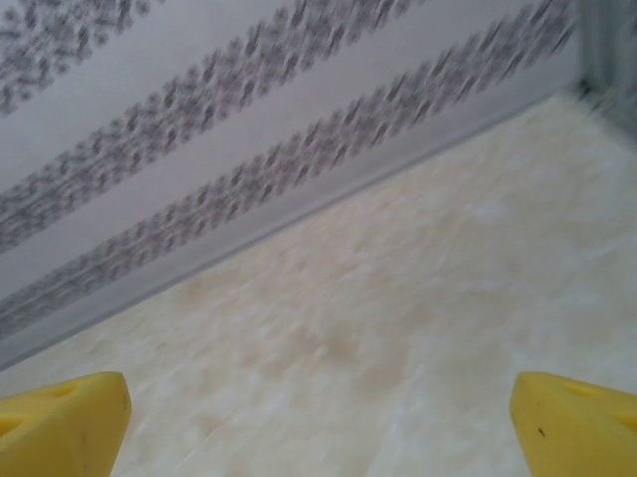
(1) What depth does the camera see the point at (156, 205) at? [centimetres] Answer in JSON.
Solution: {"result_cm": 54.4}
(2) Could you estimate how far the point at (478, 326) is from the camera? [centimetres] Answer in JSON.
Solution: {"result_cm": 33.1}
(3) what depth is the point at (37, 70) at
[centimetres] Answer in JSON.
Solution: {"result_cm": 41.4}
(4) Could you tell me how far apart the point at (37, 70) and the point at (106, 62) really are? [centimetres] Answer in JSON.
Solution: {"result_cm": 7.5}
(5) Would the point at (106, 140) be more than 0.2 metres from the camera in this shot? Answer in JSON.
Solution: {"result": true}
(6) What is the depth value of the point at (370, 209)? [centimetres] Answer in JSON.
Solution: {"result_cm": 49.4}
